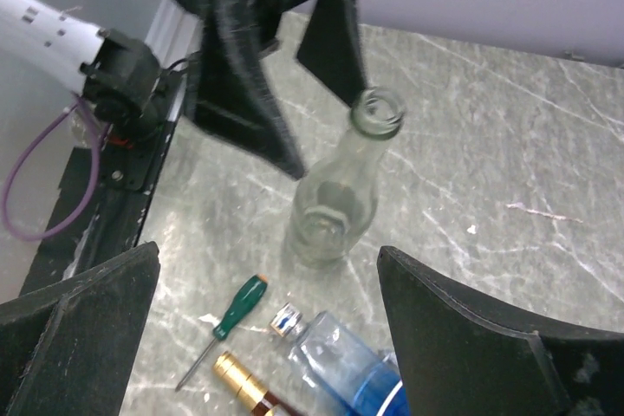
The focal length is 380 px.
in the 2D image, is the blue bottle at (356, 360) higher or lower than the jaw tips Lower.
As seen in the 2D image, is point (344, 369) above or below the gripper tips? Below.
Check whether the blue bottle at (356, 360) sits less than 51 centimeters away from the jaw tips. Yes.
